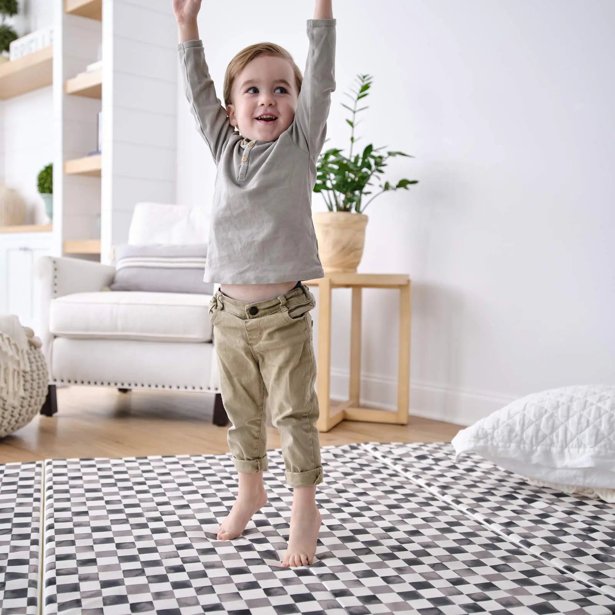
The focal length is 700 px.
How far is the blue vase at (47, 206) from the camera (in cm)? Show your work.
Endpoints: (48, 193), (48, 221)
Physical span ≈ 17.2 cm
Span in the image = 221 − 193 = 28 px
Distance = focal length × physical span ÷ span in the image = 700 × 17.2 ÷ 28 = 430.0 cm
